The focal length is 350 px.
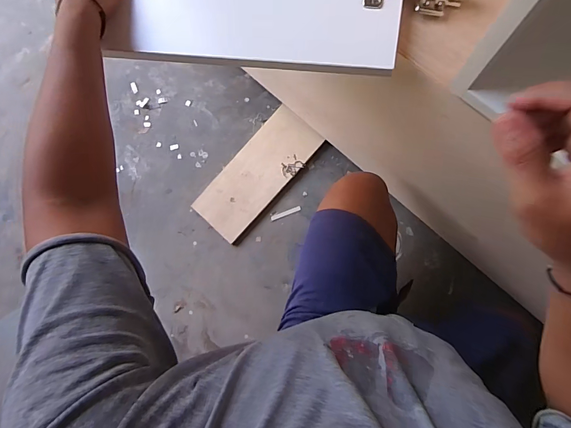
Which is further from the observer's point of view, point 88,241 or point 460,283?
point 460,283

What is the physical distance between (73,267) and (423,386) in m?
0.303

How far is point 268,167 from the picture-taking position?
38.26 inches

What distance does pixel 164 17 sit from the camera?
1.754 feet

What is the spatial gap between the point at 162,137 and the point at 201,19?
1.814 ft

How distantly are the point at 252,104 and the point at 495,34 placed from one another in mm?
805

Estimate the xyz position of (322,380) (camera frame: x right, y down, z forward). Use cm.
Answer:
(2.9, 12.9, 27.0)

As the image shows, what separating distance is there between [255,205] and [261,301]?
26.3 centimetres

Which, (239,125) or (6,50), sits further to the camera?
(6,50)

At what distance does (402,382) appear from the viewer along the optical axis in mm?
291

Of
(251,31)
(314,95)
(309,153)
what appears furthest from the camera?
(309,153)

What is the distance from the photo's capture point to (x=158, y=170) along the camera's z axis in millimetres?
1040

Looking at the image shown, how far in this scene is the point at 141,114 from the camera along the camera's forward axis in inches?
42.20

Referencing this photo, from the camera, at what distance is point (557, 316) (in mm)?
284

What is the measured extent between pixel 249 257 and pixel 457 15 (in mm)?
731

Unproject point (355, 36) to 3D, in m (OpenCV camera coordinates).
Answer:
(0.112, -0.283, 0.556)

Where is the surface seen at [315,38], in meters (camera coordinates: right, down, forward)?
(0.050, -0.292, 0.579)

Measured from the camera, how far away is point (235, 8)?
557mm

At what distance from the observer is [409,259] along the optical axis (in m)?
0.900

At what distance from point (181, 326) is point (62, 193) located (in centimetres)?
73.2

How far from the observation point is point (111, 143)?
1.238 feet

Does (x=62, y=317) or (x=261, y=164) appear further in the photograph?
(x=261, y=164)

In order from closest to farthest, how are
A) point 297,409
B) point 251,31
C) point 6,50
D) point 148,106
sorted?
point 297,409
point 251,31
point 148,106
point 6,50
